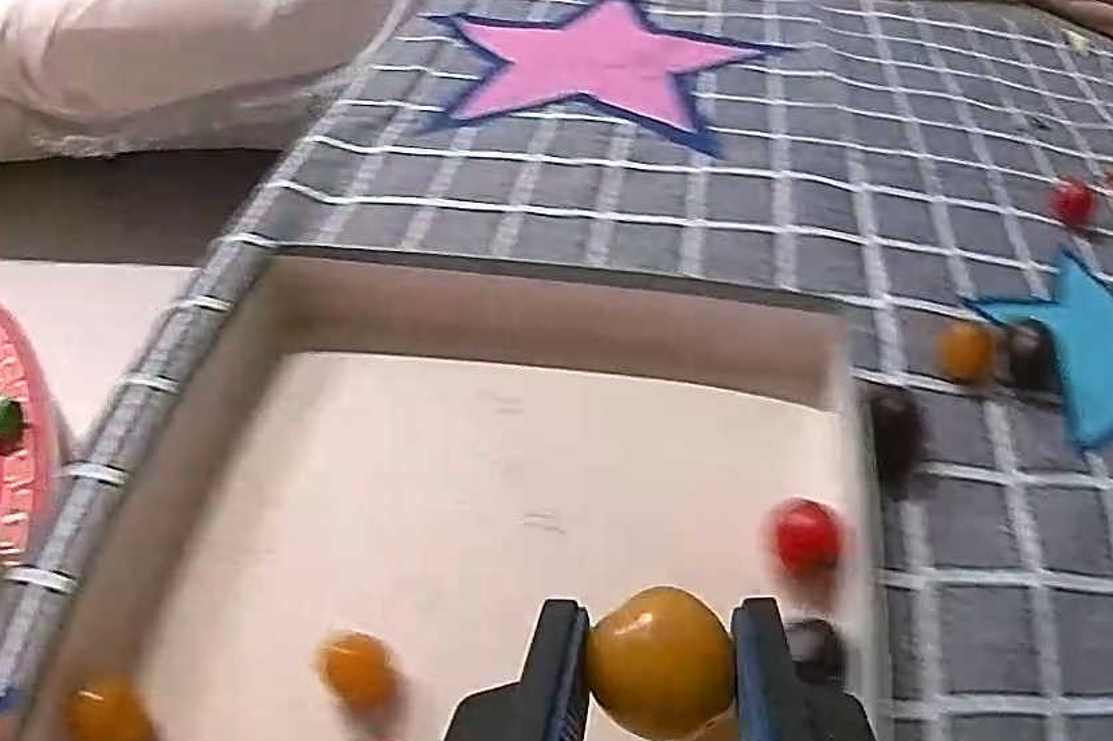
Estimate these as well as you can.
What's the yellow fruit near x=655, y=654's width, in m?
About 0.020 m.

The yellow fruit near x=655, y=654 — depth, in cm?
About 10.9 cm.

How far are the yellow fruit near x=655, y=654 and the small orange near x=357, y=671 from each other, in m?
About 0.114 m.

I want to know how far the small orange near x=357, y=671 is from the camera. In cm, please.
About 19.0 cm.

